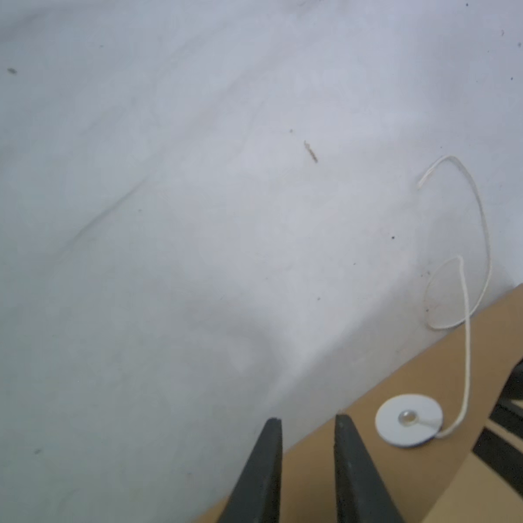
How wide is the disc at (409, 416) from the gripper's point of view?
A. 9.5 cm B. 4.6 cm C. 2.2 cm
C
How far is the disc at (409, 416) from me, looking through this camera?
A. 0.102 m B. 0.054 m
A
